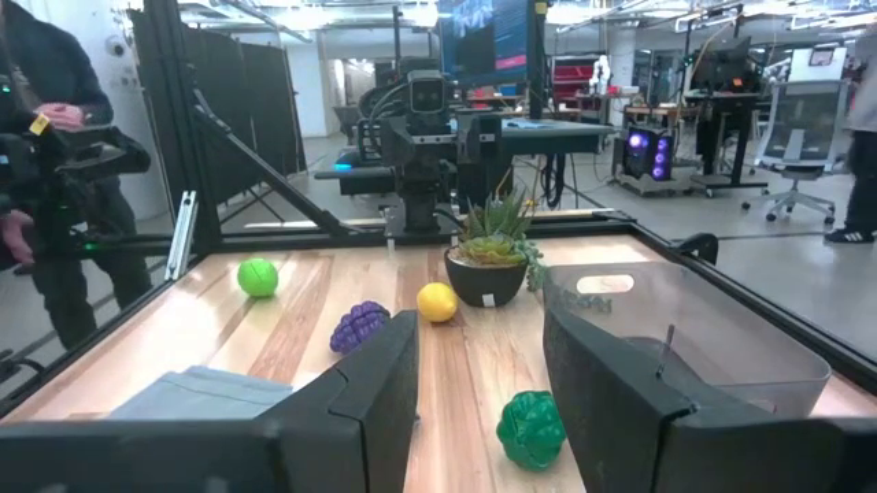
> so is the dark green toy pepper near (530, 433) left of the tool tip or what
[1] Yes
[2] No
2
> Is moving up or moving down in the wrist cam view what aims the gripper at the dark green toy pepper near (530, 433)?
[1] down
[2] up
1
> Is the potted plant near (495, 258) found on the right side of the jaws from the camera's view?
[1] Yes
[2] No
1
> Would a 8 cm advance of the TCP along its approach vector fall short of the dark green toy pepper near (530, 433)?
[1] No
[2] Yes
2
> how much further does the gripper need to advance to be level with the potted plant near (495, 258)
[1] 17 cm
[2] 37 cm
2
